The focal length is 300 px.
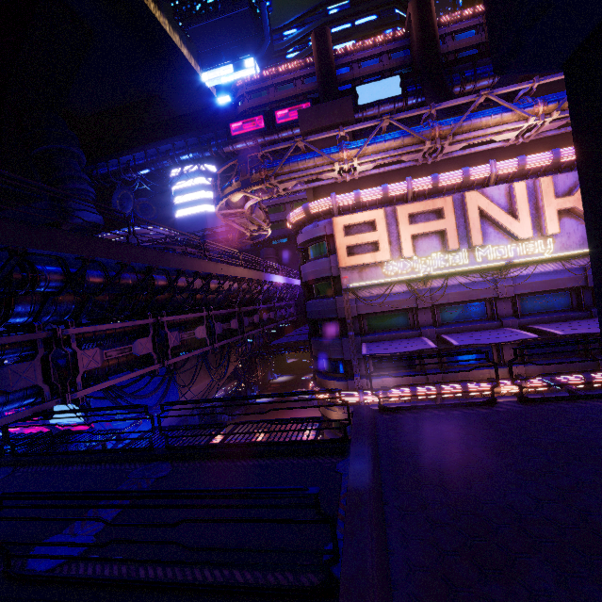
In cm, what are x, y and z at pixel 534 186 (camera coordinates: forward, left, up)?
(1801, -1396, 687)

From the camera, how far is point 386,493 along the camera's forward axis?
4.37 meters

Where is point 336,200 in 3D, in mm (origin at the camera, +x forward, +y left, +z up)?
(20710, -2454, 6924)

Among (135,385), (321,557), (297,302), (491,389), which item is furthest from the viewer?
(297,302)

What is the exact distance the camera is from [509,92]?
72.4ft

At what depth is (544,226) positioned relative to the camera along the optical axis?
1766cm

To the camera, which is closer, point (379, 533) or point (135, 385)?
point (379, 533)

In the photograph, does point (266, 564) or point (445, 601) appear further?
point (266, 564)

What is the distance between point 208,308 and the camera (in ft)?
69.1

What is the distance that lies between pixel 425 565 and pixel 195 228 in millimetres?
58002

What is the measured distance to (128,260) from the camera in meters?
10.9

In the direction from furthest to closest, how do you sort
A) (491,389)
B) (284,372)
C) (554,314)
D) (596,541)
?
(284,372) > (554,314) > (491,389) > (596,541)

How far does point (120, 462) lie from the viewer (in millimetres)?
8024

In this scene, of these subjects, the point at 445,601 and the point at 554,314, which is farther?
the point at 554,314

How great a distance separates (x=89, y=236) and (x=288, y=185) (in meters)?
12.8

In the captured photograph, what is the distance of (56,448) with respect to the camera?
379 inches

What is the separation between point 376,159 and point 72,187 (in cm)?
4994

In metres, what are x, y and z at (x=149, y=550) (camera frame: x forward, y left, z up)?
(4.76, 2.40, -3.95)

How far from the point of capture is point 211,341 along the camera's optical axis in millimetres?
19566

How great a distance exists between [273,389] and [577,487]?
5745cm

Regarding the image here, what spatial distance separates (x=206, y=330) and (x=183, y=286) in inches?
171

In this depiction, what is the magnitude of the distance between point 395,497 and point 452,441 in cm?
195

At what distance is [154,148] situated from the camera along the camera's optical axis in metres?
52.9
